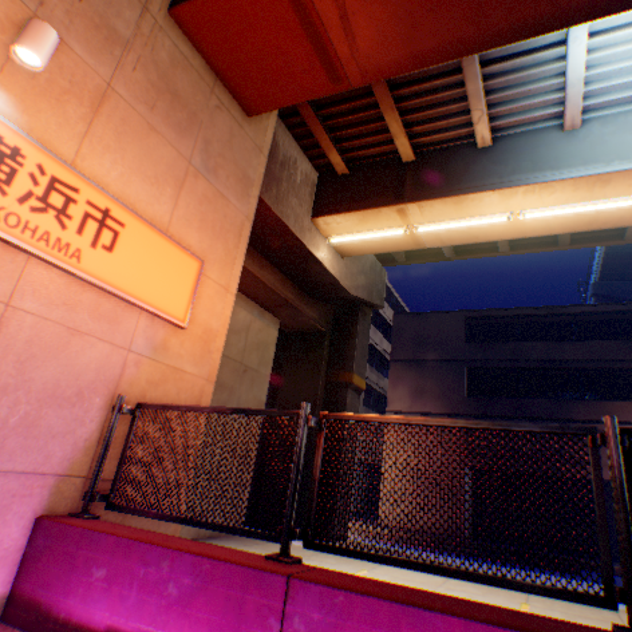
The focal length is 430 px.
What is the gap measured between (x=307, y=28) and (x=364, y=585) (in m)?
6.90

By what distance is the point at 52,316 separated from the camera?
4.79 m

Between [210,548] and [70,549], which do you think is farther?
[70,549]

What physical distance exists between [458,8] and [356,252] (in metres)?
7.15

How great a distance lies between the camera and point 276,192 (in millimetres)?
9475

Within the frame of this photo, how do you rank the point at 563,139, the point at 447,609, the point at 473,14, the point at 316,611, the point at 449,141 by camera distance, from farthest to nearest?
the point at 449,141
the point at 563,139
the point at 473,14
the point at 316,611
the point at 447,609

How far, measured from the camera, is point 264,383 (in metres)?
13.3

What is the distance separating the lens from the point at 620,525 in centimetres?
276

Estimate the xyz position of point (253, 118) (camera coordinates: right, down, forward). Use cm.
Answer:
(-118, -383, 817)

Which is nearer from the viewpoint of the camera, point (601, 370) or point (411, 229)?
point (411, 229)

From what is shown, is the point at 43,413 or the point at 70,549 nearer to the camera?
the point at 70,549

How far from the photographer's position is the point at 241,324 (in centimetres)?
1244

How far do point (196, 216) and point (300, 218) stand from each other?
4.06 metres

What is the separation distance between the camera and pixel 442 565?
3.34 metres

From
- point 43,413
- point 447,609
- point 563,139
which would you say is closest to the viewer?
point 447,609

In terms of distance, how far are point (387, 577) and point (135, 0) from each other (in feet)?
34.4

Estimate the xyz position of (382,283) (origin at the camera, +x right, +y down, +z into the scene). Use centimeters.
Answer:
(250, -125, 1567)

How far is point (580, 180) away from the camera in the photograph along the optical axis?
8.15m

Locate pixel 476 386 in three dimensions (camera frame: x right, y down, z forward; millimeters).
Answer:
(9101, 3908, 23898)

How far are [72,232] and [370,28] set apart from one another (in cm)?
490

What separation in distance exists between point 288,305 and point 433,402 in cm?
1393

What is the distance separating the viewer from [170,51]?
6.34 m

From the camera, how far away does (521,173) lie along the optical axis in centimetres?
868
